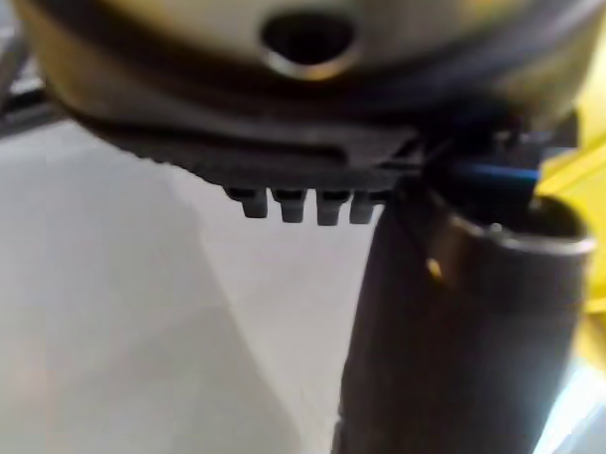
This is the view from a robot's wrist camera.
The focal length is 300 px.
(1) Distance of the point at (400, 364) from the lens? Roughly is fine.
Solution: Roughly 6 centimetres from the viewpoint.
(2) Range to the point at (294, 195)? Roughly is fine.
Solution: 10 centimetres, roughly.
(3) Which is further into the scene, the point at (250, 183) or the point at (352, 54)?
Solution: The point at (250, 183) sits farther back.
